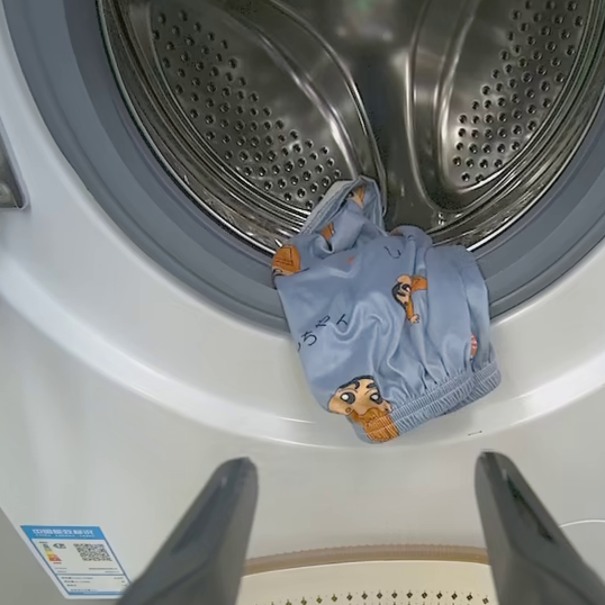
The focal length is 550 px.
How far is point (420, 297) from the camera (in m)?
0.309
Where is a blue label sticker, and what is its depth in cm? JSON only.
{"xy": [71, 548], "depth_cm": 43.3}
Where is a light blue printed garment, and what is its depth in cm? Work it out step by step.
Location: (386, 295)
Edges: (293, 335), (479, 272)
Apparent size = sqrt((479 - 293)**2 + (335 - 272)**2) = 196 px
Physical size ~ 11.2 cm
Distance = focal length * physical size / apparent size = 550 * 11.2 / 196 = 31.4 cm
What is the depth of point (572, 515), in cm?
42.4
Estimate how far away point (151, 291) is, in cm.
31.6
